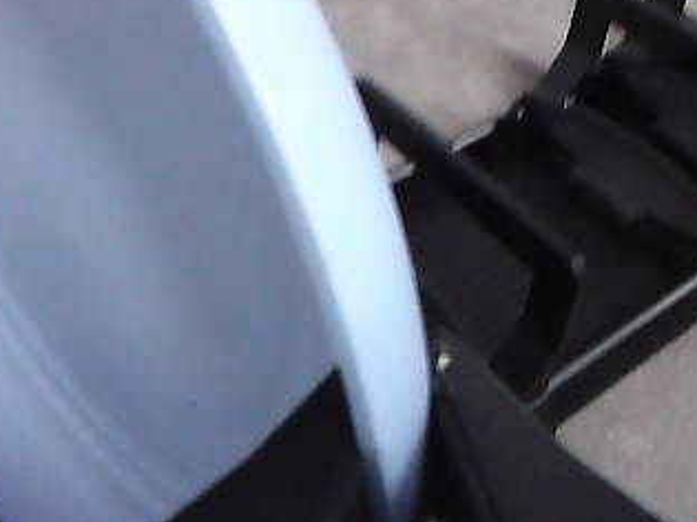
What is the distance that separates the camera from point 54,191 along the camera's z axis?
189mm

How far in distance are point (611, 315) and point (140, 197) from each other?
0.214m

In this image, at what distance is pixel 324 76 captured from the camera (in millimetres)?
92

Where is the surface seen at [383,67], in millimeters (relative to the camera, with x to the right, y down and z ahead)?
(16, -88, 451)

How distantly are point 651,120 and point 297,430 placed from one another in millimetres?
335

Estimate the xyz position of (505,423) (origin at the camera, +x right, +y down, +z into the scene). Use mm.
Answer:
(16, 17, 104)

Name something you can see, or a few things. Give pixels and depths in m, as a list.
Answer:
- blue plate (16, 140): 0.188 m

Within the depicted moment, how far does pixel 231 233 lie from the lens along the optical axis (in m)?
0.154

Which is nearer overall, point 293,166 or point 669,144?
point 293,166

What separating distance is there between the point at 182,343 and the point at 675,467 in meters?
0.198

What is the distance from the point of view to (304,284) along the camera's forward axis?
0.463 feet

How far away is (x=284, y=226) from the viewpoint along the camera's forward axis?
0.139 meters

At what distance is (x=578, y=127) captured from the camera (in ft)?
1.287

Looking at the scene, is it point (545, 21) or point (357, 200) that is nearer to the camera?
point (357, 200)

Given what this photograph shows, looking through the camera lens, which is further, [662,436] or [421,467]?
[662,436]

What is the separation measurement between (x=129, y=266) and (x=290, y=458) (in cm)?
9.3

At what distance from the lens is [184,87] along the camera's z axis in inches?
5.61

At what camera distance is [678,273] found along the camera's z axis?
0.353 meters
